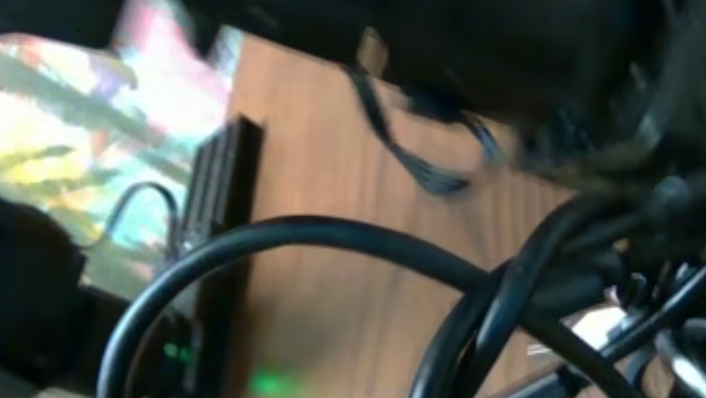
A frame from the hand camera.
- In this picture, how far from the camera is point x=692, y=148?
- About 5.3 inches
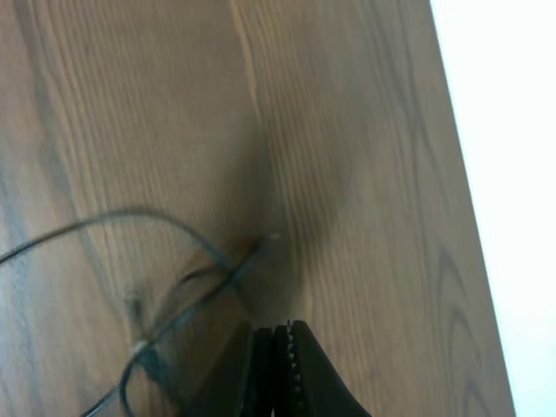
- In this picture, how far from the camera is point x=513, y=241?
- About 22.2 inches
